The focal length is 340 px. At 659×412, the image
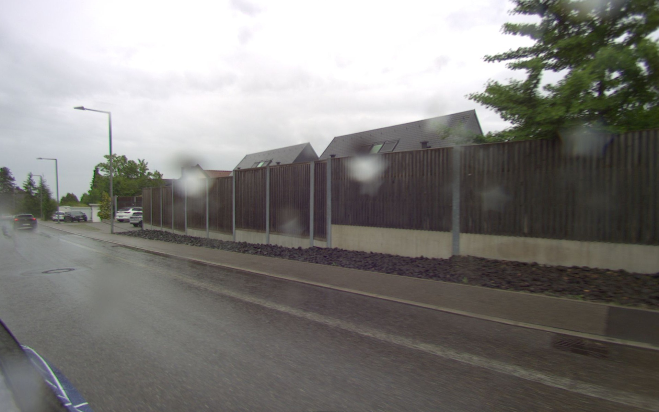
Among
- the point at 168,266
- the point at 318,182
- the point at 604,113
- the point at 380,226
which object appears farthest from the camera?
the point at 168,266

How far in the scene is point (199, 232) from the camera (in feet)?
55.7

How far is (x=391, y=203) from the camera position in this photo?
9.11 meters

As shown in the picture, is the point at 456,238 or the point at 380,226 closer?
the point at 456,238

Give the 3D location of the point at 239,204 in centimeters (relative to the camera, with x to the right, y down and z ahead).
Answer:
(-353, -1, 1422)

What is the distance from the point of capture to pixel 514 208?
7.28 m

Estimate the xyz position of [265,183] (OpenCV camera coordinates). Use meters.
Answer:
(-2.23, -0.77, 12.92)

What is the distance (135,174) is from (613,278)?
70743mm

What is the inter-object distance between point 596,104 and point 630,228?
97.1 inches

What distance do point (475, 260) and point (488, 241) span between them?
52 cm

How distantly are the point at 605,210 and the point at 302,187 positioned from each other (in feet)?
25.7

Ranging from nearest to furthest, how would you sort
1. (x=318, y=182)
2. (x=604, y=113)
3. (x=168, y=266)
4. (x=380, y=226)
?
1. (x=604, y=113)
2. (x=380, y=226)
3. (x=318, y=182)
4. (x=168, y=266)

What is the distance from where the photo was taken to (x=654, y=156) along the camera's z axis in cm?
593

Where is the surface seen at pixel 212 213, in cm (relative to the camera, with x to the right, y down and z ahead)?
(-522, 40, 1594)

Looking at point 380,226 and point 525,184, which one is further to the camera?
point 380,226

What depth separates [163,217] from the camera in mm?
21115

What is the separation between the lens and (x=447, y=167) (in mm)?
8165

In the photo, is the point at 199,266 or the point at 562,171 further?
the point at 199,266

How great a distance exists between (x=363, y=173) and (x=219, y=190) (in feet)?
26.7

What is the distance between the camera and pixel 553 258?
6822mm

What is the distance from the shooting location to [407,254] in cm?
875

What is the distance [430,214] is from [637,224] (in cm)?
378

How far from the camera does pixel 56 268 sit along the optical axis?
30.2ft
